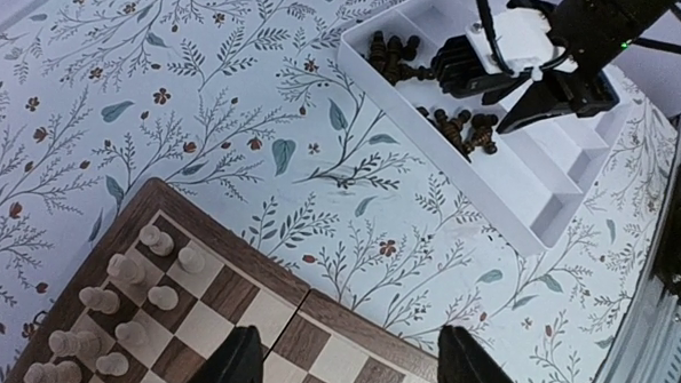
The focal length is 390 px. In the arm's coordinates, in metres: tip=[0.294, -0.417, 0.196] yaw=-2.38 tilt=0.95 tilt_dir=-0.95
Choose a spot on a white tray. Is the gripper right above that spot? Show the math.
White tray: at (529, 188)
Where the gripper would land: (302, 340)
Error right in the picture ≈ 0.210 m
Error up in the picture ≈ 0.131 m
Picture right, in the arm's axes = (cos(yaw), sin(yaw)) = (cos(-2.38), sin(-2.38)) = (-0.724, -0.690)
Picture up, in the arm's axes = (-sin(yaw), cos(yaw)) = (0.690, -0.724)
Move = error right × picture right + error up × picture up = 0.210 × (-0.724, -0.690) + 0.131 × (0.690, -0.724) = (-0.062, -0.240) m
New position = tip + move = (0.294, -0.417) + (-0.062, -0.240) = (0.232, -0.657) m
Distance to move = √((-0.062)² + (-0.240)²) = 0.248 m
Lined up (within 0.02 m)? 0.248 ≥ 0.02, so no
